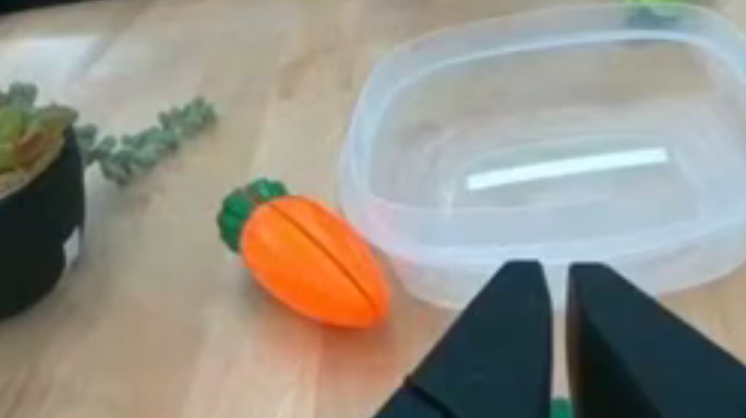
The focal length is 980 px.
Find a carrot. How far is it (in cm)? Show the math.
Pixel: (308, 257)
Opposite edges: (269, 293), (341, 220)
Apparent span = sqrt((341 - 269)^2 + (293 - 220)^2) = 103 px
Real span: about 3.8 cm
Depth = focal length * real span / apparent span = 980 * 3.8 / 103 = 36.2 cm
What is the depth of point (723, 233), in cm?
32.9
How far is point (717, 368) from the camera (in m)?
0.079
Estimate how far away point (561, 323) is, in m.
0.264
